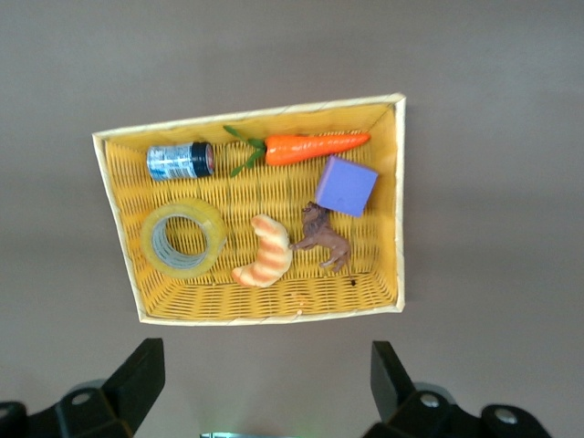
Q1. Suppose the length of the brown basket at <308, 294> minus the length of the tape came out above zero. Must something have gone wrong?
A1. no

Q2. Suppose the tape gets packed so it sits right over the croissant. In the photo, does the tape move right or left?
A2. right

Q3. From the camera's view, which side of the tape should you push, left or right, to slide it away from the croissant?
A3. right

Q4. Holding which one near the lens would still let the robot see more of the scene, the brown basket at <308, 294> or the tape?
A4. the tape

